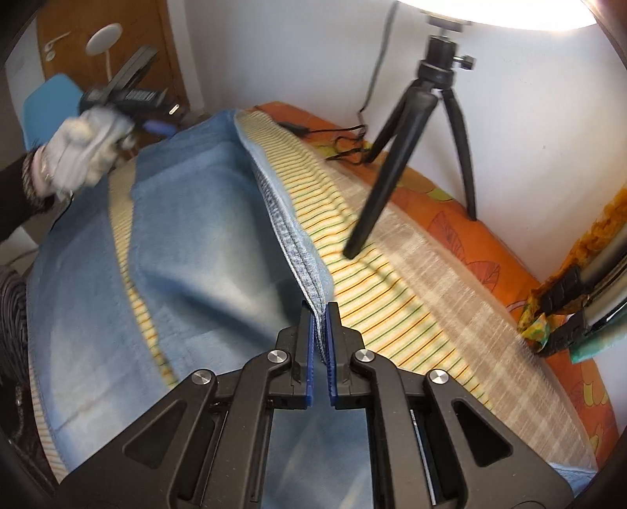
<question>Hey, which is nearer the camera, the spot at [436, 100] or the spot at [315, 244]?</question>
<answer>the spot at [436, 100]</answer>
<question>Is the spot at [302, 154] nearer the camera than the spot at [352, 396] is? True or false?</question>
<answer>false</answer>
<question>What is the distance between the spot at [315, 244] and the spot at [397, 154], measured point to point (centimeters)?</question>
<answer>roughly 10.3 cm</answer>
<question>If you stretched a string from the spot at [436, 100] straight to the spot at [302, 154], how long would it be (centimeters)?</question>
<answer>roughly 19.3 cm</answer>
